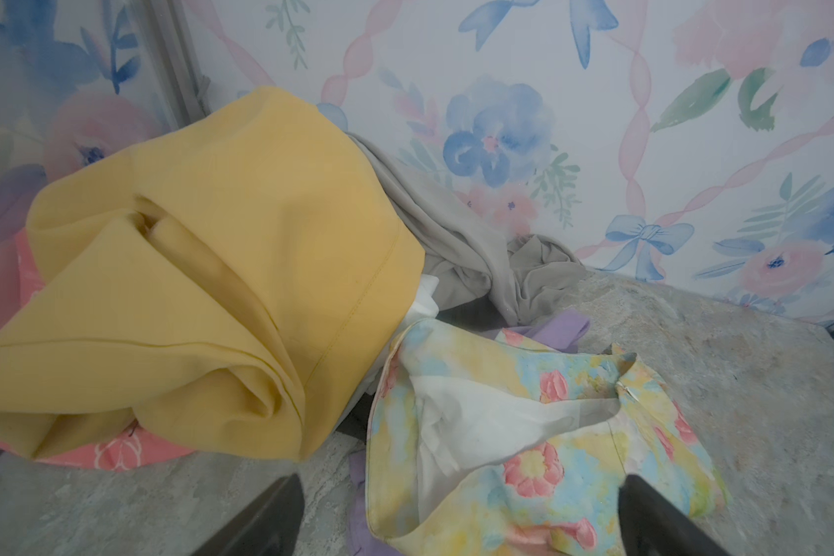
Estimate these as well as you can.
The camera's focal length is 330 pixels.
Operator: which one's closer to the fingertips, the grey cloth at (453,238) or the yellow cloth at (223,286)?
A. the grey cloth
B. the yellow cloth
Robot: B
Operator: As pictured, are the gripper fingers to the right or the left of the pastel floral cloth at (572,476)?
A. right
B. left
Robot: B
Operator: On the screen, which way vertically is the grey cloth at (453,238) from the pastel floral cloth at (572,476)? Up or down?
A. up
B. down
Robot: A
